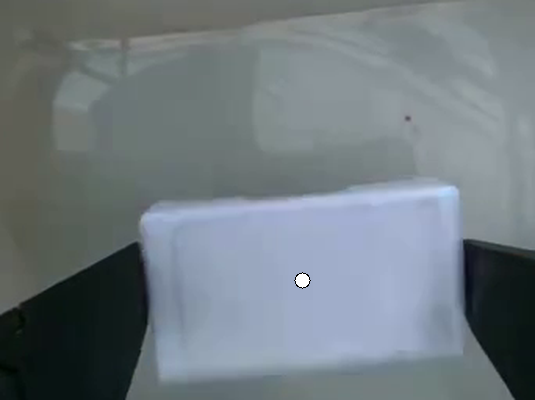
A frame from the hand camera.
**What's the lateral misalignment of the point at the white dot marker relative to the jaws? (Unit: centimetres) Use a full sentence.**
Lining my fingers up with the point at the white dot marker takes a sideways move of 0.2 centimeters to the left.

